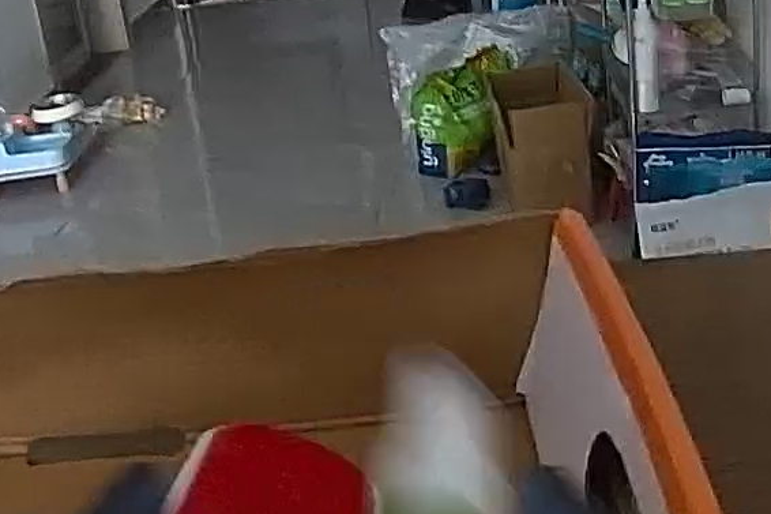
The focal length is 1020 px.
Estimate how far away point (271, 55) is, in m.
3.681
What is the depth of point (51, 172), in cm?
274.4
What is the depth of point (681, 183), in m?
1.623
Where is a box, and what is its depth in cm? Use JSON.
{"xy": [544, 115], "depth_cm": 201.8}
